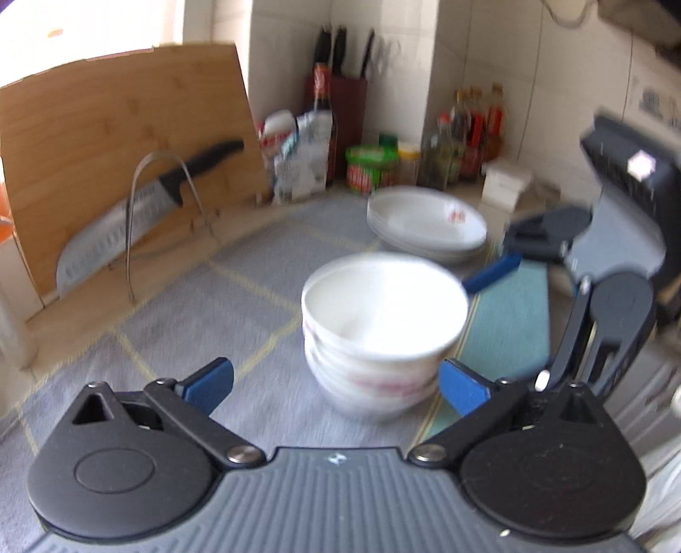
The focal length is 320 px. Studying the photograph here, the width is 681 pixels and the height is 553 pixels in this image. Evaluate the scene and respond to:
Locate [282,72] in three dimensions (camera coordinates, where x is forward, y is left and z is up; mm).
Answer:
(521, 111, 426)

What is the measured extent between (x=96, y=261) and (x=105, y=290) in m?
0.066

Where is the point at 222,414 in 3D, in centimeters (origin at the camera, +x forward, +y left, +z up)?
(22.8, 9.3, -10.2)

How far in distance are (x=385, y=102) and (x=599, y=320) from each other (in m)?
0.649

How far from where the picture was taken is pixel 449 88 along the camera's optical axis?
0.615m

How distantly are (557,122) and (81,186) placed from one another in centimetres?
114.5

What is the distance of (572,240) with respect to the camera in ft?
0.546

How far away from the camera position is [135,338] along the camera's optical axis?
27.5cm

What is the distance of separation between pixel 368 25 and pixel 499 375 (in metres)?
0.711

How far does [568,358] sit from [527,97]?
99.3 centimetres

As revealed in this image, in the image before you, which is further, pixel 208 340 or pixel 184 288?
pixel 184 288

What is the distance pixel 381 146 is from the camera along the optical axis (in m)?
0.627

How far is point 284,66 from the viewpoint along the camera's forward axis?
0.517 m

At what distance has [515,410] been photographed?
7.9 centimetres

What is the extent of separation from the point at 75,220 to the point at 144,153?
0.381ft

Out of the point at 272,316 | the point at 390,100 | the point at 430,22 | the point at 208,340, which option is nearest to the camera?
the point at 208,340

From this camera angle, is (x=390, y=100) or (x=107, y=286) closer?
(x=107, y=286)

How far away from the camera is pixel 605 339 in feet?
0.363

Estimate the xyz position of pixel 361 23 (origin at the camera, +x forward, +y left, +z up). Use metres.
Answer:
(0.524, -0.052, 0.584)

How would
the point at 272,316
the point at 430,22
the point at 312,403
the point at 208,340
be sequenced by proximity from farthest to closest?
1. the point at 430,22
2. the point at 272,316
3. the point at 208,340
4. the point at 312,403

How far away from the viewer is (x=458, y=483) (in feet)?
0.154

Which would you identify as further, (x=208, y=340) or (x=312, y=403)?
(x=208, y=340)

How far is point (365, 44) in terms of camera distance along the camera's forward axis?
1.770 feet
